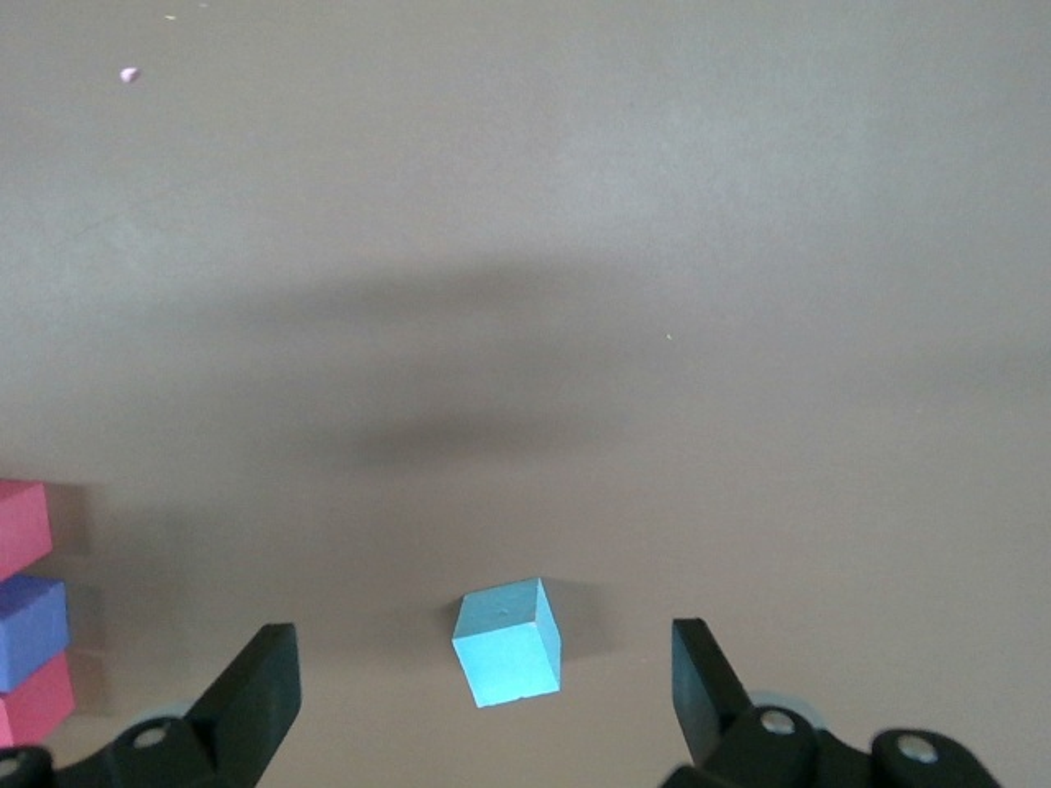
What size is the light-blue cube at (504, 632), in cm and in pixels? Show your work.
Physical size ≈ 7.8 cm
Opposite edges: (495, 588), (519, 699)
Apparent size = sqrt((519 - 495)^2 + (699 - 588)^2) = 114 px
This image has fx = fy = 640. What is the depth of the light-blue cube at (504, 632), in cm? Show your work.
Distance from the camera = focal length * physical size / apparent size = 640 * 7.8 / 114 = 43.8 cm
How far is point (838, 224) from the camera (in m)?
0.407
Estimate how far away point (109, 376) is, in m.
0.466
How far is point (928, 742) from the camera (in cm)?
9.4
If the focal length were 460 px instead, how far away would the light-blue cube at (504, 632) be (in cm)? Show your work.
Distance from the camera = focal length * physical size / apparent size = 460 * 7.8 / 114 = 31.5 cm
